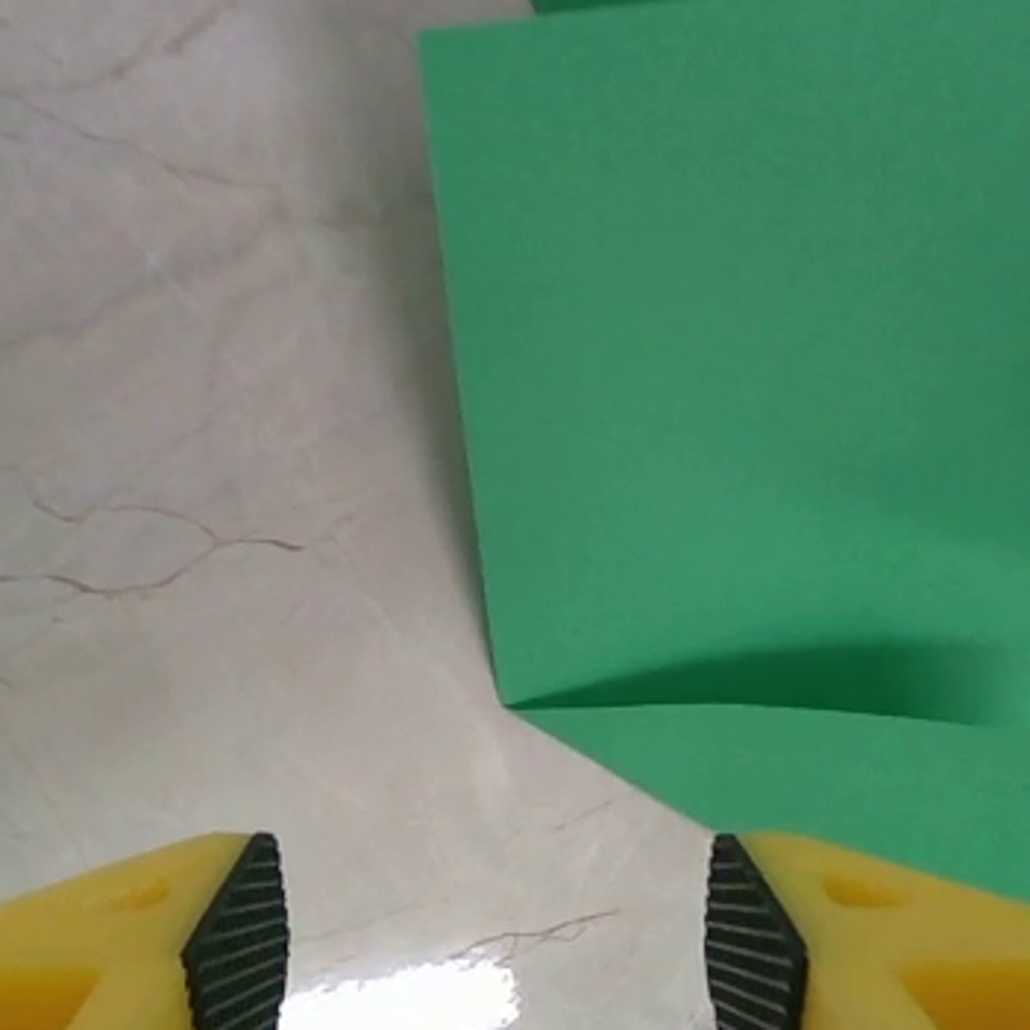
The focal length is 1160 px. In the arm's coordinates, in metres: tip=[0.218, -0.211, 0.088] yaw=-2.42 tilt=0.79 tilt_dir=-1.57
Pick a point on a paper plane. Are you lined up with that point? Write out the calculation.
Paper plane: at (767, 335)
Where the gripper would land, going straight down: (192, 770)
Gap right in the image: about 0.070 m
Gap up in the image: about 0.060 m
Image right, in the arm's axes = (cos(yaw), sin(yaw)) = (cos(-2.42), sin(-2.42)) = (-0.751, -0.661)
Image up, in the arm's axes = (-sin(yaw), cos(yaw)) = (0.661, -0.751)
Move = gap right * image right + gap up * image up = 0.070 * (-0.751, -0.661) + 0.060 * (0.661, -0.751) = (-0.013, -0.091) m
Target = tip + move = (0.218, -0.211) + (-0.013, -0.091) = (0.205, -0.302) m
Distance to move = sqrt((-0.013)^2 + (-0.091)^2) = 0.092 m
Lined up (within 0.02 m)? 0.092 >= 0.02, so no
